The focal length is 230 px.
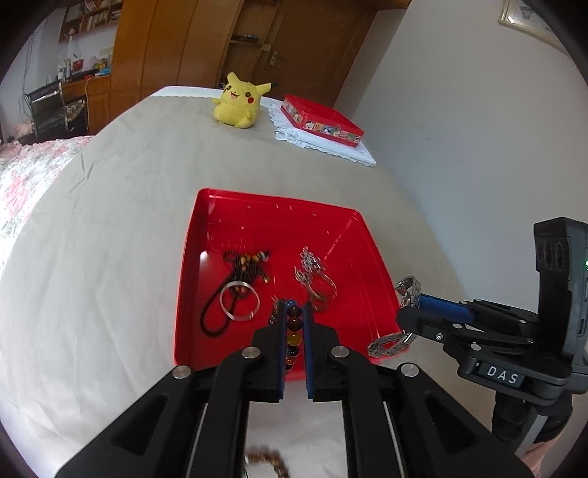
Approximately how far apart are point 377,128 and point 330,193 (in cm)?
152.6

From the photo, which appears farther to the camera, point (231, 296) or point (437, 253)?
point (437, 253)

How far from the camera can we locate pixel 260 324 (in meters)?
0.260

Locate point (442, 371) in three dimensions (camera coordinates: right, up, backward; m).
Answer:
(0.259, -0.212, -0.288)

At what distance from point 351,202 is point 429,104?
124.5cm

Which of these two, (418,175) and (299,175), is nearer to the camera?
(299,175)

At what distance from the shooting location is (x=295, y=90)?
214.8 centimetres

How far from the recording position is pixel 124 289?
21.8 centimetres

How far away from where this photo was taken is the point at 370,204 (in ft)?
1.742

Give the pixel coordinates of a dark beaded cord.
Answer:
[246,268]

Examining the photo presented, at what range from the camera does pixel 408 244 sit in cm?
48.3

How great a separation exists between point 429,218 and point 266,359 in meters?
1.351

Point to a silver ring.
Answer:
(240, 300)

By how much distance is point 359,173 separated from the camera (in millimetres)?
634

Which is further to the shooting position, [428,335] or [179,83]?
[179,83]

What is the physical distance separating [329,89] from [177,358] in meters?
2.899

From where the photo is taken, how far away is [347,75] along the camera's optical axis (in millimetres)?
2022

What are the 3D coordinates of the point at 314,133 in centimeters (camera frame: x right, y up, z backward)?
(6.5, 37.3, -64.7)

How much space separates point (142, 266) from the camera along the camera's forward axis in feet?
0.805
